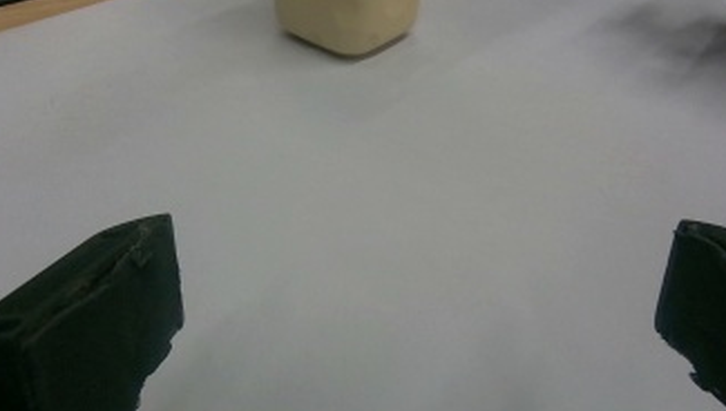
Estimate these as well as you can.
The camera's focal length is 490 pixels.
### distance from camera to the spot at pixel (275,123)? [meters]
0.27 meters

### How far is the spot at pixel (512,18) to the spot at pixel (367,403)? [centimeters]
34 centimeters

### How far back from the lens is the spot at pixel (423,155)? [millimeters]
257 millimeters

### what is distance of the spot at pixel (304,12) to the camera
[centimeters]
32 centimeters

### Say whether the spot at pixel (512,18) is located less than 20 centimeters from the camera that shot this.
No

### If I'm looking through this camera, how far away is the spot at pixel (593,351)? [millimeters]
176 millimeters

